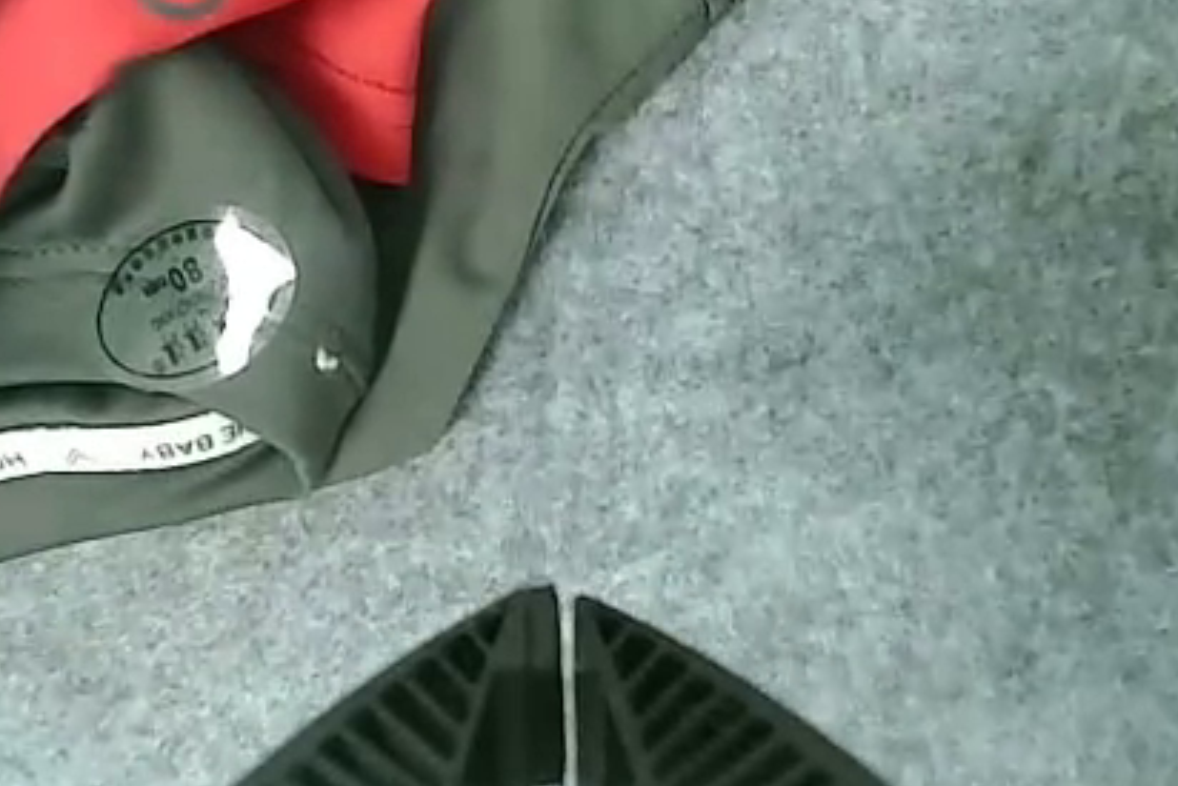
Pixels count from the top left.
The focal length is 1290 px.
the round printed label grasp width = 30 mm
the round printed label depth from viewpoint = 198 mm
